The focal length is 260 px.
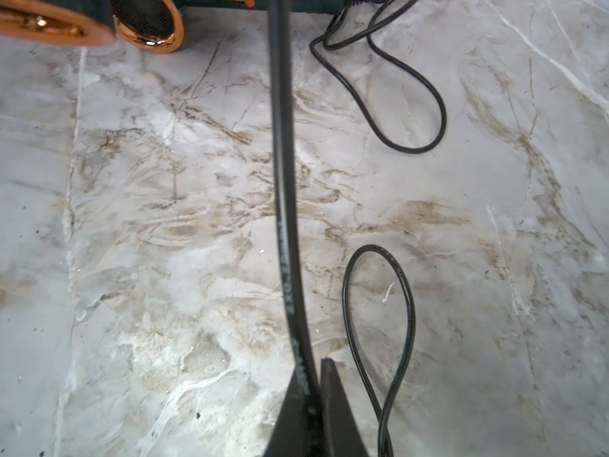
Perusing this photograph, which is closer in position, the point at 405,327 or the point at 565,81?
the point at 405,327

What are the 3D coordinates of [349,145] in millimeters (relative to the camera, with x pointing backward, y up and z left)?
(-243, 74, -44)

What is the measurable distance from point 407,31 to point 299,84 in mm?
137

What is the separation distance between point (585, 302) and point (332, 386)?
0.251 m

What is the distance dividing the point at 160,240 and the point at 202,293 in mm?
59

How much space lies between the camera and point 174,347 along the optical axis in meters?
0.205

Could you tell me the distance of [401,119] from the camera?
0.248 meters

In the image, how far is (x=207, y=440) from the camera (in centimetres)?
18.7

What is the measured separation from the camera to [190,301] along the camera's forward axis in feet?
0.699

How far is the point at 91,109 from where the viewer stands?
266 millimetres

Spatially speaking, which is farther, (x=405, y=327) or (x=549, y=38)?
(x=549, y=38)

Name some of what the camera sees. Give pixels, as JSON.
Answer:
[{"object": "thin black cord", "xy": [285, 198]}]

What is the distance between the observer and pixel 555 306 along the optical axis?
19.8cm

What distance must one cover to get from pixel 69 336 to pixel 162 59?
0.260 meters

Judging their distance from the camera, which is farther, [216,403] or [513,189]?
[513,189]

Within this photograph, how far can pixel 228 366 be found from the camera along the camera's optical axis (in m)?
0.199

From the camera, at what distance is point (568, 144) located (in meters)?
0.234

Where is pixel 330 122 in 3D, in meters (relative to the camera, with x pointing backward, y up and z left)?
(-0.250, 0.097, -0.026)
